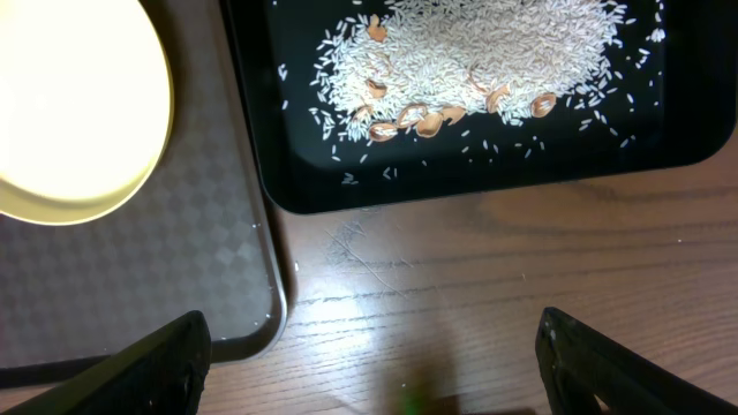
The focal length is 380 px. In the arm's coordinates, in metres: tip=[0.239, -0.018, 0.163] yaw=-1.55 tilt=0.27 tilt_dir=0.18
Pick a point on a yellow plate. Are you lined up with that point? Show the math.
Yellow plate: at (85, 80)
Going straight down, the gripper lands at: (377, 214)
Offset right in the image ≈ -0.206 m
Offset up in the image ≈ 0.094 m
Image right, in the arm's axes = (cos(yaw), sin(yaw)) = (cos(-1.55), sin(-1.55)) = (0.021, -1.000)
Image up, in the arm's axes = (-sin(yaw), cos(yaw)) = (1.000, 0.021)
Move = offset right * image right + offset up * image up = -0.206 * (0.021, -1.000) + 0.094 * (1.000, 0.021) = (0.090, 0.208) m
New position = tip + move = (0.239, -0.018) + (0.090, 0.208) = (0.329, 0.190) m
Length of the move = sqrt(0.090^2 + 0.208^2) = 0.227 m
Lined up (within 0.02 m)? 0.227 >= 0.02, so no
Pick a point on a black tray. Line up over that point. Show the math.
Black tray: at (683, 128)
Going straight down, the gripper lands at: (377, 214)
Offset right in the image ≈ 0.198 m
Offset up in the image ≈ 0.063 m
Image right, in the arm's axes = (cos(yaw), sin(yaw)) = (cos(-1.55), sin(-1.55)) = (0.021, -1.000)
Image up, in the arm's axes = (-sin(yaw), cos(yaw)) = (1.000, 0.021)
Move = offset right * image right + offset up * image up = 0.198 * (0.021, -1.000) + 0.063 * (1.000, 0.021) = (0.067, -0.197) m
New position = tip + move = (0.239, -0.018) + (0.067, -0.197) = (0.306, -0.215) m
Length of the move = sqrt(0.067^2 + (-0.197)^2) = 0.208 m
Lined up before the move (within 0.02 m)? 0.208 >= 0.02, so no
